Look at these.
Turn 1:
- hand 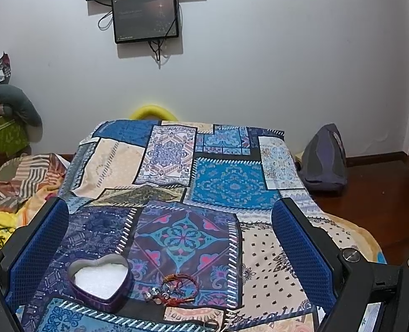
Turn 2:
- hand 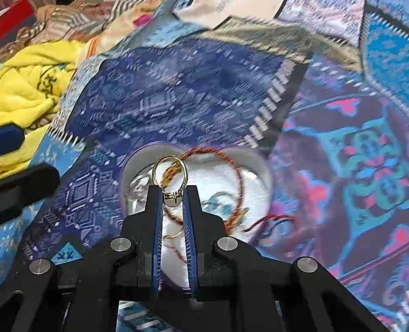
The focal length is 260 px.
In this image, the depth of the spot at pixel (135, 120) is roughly 0.22 metres.
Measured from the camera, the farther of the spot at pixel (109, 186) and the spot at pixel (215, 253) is the spot at pixel (109, 186).
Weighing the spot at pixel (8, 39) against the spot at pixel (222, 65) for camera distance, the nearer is the spot at pixel (222, 65).
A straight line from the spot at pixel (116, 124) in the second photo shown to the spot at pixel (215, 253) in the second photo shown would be 0.17 metres long.
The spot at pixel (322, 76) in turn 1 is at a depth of 1.53 metres.
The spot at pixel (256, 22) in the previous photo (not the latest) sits 1.38 metres from the camera.
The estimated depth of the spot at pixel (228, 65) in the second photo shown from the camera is 0.24 metres.
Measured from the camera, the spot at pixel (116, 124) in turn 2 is 0.22 metres away.
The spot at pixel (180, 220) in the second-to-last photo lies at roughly 0.51 metres from the camera.
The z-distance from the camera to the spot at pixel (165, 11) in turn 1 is 1.28 metres.
